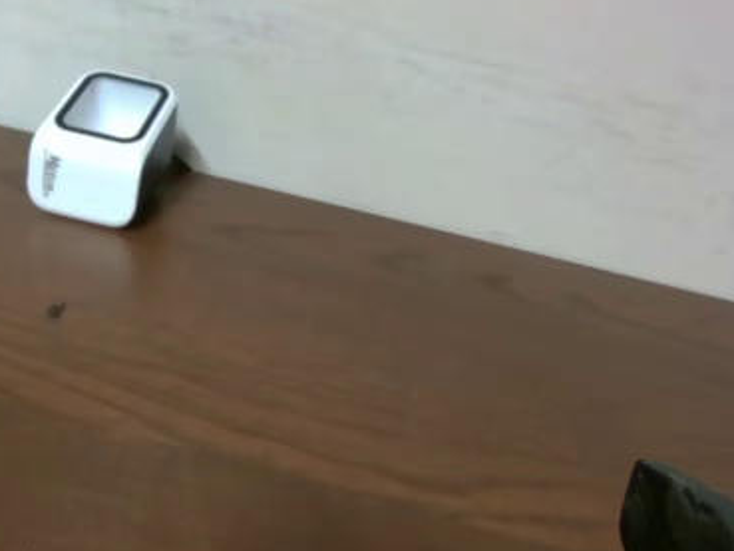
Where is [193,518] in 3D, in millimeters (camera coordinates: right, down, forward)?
(-77, 108, 277)

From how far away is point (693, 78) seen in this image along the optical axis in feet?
1.802

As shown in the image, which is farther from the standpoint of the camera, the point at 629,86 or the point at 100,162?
the point at 629,86

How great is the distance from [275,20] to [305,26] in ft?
0.084

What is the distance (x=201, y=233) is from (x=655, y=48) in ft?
1.262

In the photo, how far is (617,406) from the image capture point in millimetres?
438

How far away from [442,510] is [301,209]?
33.4 centimetres

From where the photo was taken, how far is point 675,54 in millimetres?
542

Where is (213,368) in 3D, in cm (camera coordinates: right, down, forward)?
(-9.0, 5.5, 36.7)

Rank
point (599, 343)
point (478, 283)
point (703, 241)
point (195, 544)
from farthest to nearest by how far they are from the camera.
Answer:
point (703, 241) → point (478, 283) → point (599, 343) → point (195, 544)

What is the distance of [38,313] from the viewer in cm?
36.9

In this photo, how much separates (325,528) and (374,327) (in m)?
0.177

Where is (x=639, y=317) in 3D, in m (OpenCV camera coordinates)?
(0.222, 0.035, 0.562)

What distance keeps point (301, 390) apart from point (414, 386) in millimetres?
73

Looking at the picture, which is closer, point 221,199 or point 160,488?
point 160,488

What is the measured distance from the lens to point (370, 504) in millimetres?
312

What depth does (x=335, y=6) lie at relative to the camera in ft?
1.756

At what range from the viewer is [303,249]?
52.4cm

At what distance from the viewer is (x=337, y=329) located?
435 mm

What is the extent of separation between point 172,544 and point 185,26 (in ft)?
1.450

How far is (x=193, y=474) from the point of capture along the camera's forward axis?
0.977 feet

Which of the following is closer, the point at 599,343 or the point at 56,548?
the point at 56,548

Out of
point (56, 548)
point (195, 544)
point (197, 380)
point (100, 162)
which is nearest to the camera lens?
point (56, 548)
